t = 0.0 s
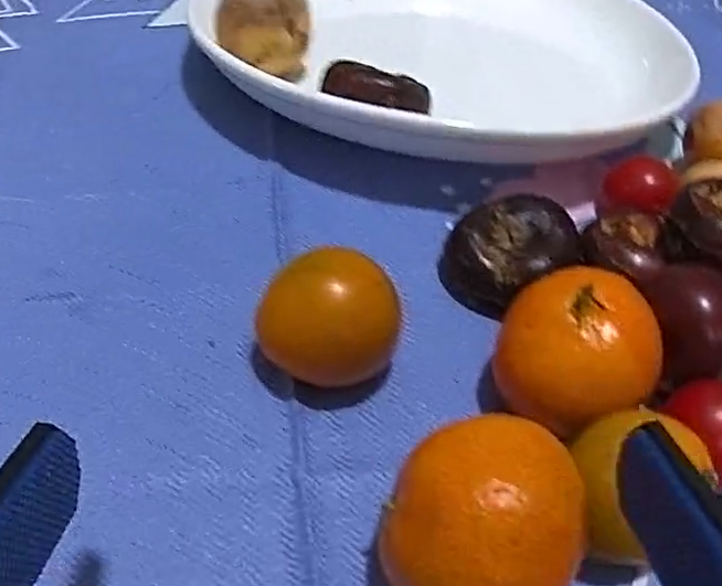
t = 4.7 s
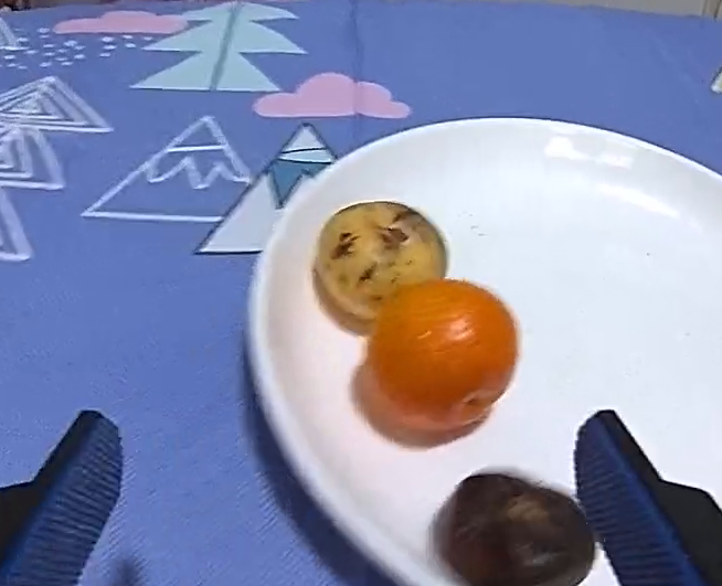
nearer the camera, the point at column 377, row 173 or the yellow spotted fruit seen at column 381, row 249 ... the yellow spotted fruit seen at column 381, row 249
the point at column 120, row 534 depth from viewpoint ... 7.3 inches
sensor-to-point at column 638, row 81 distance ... 17.6 inches
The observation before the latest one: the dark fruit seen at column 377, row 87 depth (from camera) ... 9.5 inches
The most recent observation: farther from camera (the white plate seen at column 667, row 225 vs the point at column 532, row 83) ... the point at column 532, row 83
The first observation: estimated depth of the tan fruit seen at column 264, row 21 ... 10.9 inches
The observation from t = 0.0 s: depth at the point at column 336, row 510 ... 6.4 inches
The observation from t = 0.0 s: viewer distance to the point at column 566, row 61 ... 13.5 inches
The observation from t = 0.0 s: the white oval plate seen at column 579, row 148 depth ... 9.4 inches
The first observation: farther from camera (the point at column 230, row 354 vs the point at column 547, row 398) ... the point at column 230, row 354
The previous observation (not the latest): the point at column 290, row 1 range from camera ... 11.1 inches
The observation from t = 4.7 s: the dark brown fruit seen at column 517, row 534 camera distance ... 6.3 inches
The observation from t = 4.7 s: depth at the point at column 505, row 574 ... 6.1 inches
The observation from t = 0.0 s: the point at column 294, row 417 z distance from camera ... 7.2 inches
